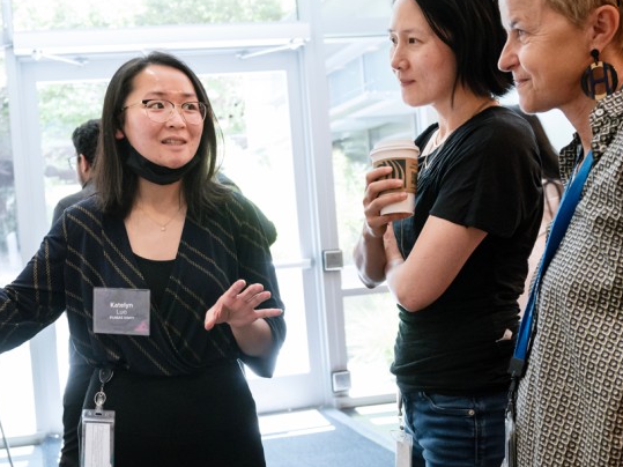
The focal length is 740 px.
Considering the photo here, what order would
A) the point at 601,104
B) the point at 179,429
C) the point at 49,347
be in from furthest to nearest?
the point at 49,347
the point at 179,429
the point at 601,104

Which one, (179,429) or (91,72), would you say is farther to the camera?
(91,72)

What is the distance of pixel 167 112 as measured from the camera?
5.48 ft

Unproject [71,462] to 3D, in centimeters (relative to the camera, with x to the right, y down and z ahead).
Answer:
(-78, 75, 238)

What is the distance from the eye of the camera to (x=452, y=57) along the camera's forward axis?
4.93 feet

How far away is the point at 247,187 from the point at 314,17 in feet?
4.21

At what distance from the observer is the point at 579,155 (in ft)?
3.95

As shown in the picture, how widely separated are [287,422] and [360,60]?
2.61 metres

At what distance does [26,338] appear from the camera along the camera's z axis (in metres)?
1.65

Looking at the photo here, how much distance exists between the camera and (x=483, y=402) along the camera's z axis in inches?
54.9

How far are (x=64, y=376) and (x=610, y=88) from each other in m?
4.46

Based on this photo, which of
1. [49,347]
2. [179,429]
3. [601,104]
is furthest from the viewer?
[49,347]

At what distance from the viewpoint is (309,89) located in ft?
17.1

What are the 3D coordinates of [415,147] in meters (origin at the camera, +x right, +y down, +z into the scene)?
(0.20, -0.16, 1.43)

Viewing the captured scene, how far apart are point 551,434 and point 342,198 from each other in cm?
432

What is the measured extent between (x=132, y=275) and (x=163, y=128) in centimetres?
34

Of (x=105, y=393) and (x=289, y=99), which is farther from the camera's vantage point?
(x=289, y=99)

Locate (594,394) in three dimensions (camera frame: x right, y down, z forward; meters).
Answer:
(0.36, 0.21, 0.99)

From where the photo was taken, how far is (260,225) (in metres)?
1.74

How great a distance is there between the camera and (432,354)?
143 centimetres

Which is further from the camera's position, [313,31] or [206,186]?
[313,31]

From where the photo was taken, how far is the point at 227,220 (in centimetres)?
170

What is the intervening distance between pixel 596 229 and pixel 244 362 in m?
0.92
